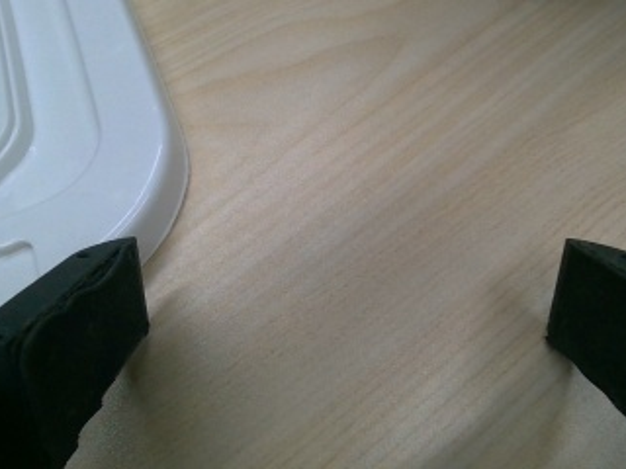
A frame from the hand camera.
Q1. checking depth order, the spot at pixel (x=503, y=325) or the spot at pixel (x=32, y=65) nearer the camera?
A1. The spot at pixel (x=503, y=325)

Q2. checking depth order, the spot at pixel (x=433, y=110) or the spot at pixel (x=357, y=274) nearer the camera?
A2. The spot at pixel (x=357, y=274)

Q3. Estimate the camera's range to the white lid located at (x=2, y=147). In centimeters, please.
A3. 10.9cm

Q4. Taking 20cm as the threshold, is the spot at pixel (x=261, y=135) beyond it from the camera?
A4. No

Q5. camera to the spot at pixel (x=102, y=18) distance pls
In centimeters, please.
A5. 12.8cm

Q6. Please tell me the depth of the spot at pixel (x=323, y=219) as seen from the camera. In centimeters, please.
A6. 11.1cm

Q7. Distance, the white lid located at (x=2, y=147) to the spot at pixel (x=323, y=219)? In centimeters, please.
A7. 8.5cm

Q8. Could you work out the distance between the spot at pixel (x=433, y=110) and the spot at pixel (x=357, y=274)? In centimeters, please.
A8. 5.8cm

